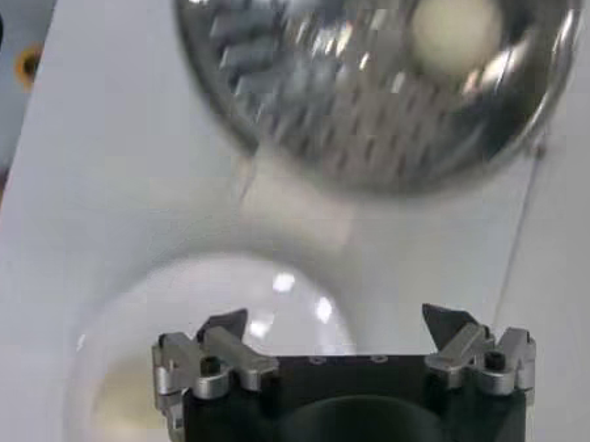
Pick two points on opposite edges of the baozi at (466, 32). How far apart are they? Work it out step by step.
Real size: about 6.8 cm
Edge pixels: (412, 32), (501, 32)
Size in the image = 501 - 412 = 89 px
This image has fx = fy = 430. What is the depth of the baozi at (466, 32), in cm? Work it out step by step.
Depth = focal length * real size / size in the image = 430 * 6.8 / 89 = 32.9 cm
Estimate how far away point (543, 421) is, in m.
0.599
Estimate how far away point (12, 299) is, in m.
0.423
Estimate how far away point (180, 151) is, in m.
0.458
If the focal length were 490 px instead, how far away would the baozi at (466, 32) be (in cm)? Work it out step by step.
Depth = focal length * real size / size in the image = 490 * 6.8 / 89 = 37.4 cm
